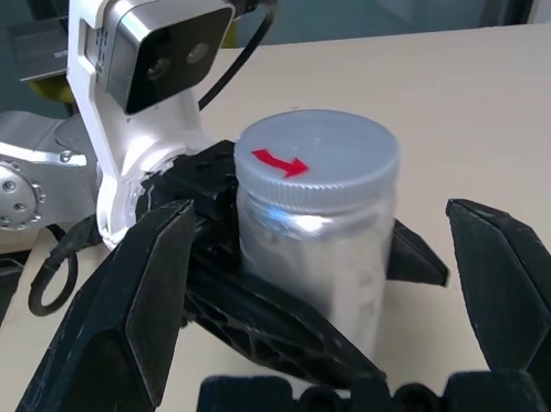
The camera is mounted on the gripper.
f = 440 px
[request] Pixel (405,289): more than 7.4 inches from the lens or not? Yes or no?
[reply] yes
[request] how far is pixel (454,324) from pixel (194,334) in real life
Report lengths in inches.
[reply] ~6.3 inches
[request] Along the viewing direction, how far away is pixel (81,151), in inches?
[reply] The depth is 9.4 inches.
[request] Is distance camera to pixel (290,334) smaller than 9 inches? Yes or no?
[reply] yes
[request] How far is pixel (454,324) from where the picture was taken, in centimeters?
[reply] Maybe 26.6 centimeters.
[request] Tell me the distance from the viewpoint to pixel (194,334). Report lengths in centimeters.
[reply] 27.8 centimeters.
